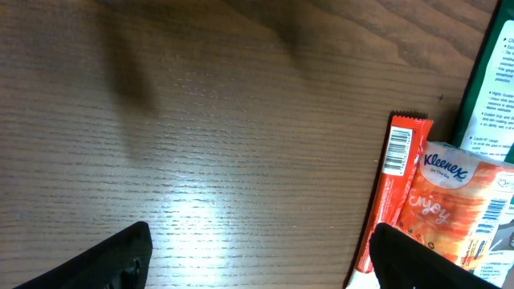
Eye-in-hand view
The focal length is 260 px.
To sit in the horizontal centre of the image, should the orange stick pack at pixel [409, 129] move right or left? left
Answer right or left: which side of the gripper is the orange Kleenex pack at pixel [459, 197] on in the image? right
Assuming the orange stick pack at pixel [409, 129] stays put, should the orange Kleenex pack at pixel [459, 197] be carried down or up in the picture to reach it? up
